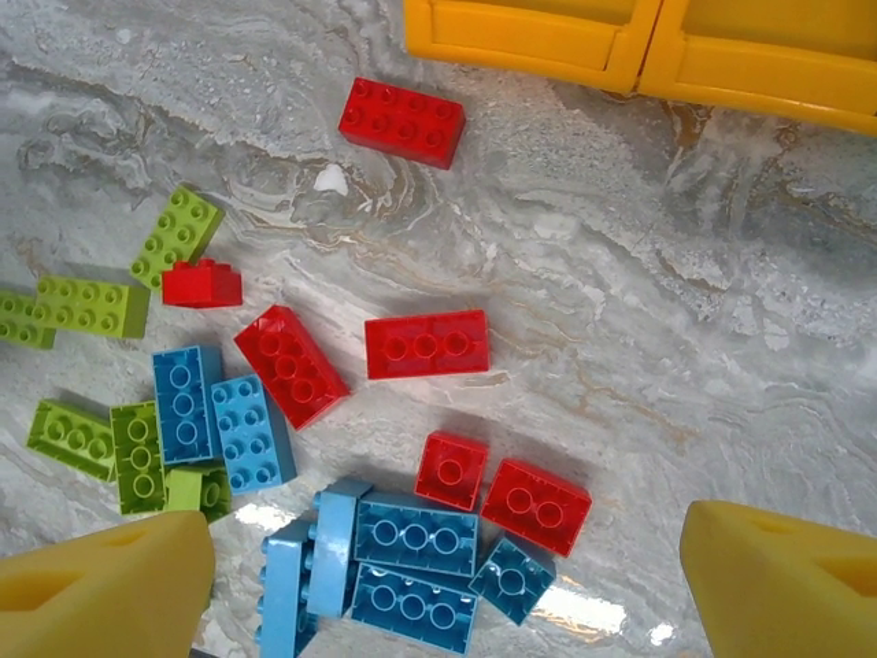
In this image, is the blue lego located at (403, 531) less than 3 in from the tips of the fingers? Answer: no
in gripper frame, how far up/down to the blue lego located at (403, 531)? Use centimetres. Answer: 14.1 down
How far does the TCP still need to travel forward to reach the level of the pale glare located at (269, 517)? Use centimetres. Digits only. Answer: 16.7
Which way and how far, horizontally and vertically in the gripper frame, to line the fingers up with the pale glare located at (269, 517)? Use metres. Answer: 0.101 to the left and 0.162 down
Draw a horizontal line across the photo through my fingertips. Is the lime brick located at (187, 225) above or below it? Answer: above
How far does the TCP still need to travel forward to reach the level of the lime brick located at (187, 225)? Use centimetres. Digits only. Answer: 24.9
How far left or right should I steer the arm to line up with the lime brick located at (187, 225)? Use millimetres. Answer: 153 to the left
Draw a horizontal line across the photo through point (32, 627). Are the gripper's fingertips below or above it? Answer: above
